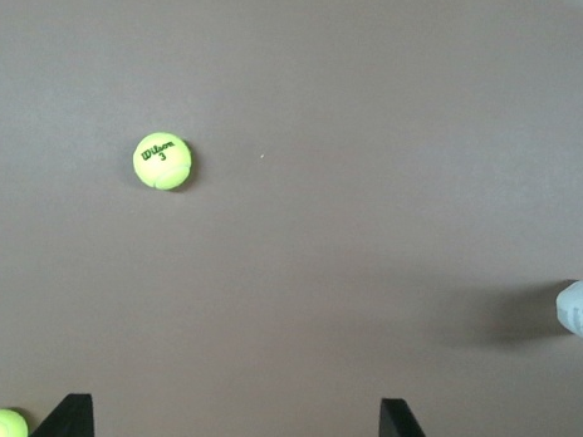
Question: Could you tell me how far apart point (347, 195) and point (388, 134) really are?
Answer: It comes to 3.7 in.

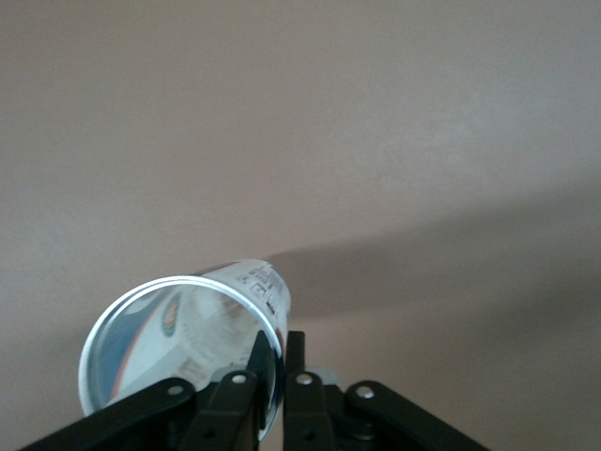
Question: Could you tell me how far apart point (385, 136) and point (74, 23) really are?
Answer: It comes to 13.6 in.

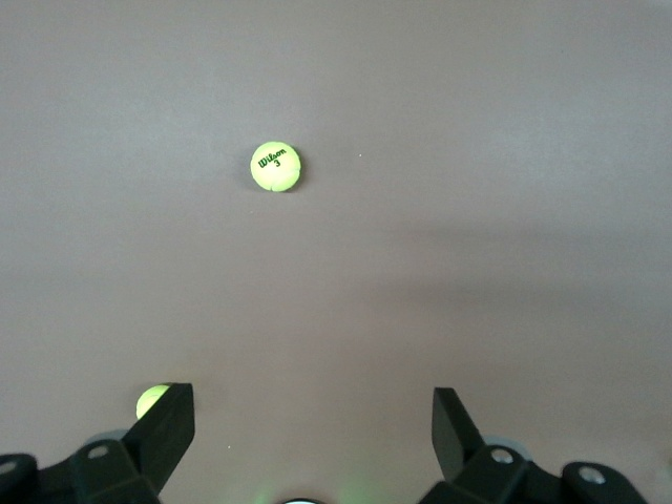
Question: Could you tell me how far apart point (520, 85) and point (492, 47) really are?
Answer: It comes to 2.6 in.

